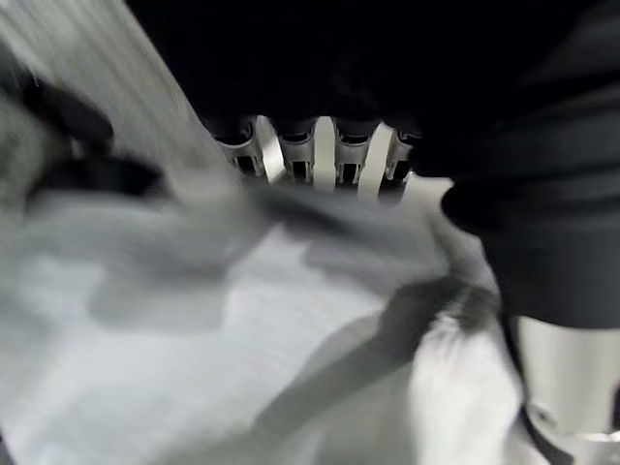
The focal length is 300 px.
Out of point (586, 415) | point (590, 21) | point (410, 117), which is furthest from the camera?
point (586, 415)

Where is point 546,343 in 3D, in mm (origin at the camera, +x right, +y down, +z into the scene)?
(71, 29, 94)

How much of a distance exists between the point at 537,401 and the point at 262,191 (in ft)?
0.50

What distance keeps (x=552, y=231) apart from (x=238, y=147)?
0.11 meters

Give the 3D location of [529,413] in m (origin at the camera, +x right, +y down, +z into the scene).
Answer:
(0.092, 0.070, 0.131)

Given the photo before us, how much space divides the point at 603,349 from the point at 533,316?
25mm

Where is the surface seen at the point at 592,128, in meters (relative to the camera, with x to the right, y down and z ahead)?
(0.050, -0.022, 0.055)

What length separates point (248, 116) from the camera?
9.6 cm

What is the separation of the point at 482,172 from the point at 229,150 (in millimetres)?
94

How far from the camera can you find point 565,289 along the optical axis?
0.08m

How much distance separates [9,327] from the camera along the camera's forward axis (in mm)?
122

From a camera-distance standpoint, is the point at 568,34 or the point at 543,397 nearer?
the point at 568,34

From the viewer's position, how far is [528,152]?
0.200ft

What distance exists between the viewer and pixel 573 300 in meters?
0.08

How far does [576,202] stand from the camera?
0.06 meters

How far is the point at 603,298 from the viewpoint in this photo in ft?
0.26

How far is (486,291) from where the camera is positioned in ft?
0.45

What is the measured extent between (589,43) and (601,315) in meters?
0.07

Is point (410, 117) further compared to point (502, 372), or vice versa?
point (502, 372)

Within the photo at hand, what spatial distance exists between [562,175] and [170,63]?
90mm

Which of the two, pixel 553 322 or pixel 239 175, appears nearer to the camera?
pixel 553 322

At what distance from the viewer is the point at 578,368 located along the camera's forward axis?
9.5 centimetres

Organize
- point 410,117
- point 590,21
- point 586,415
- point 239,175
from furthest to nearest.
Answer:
point 239,175, point 586,415, point 410,117, point 590,21
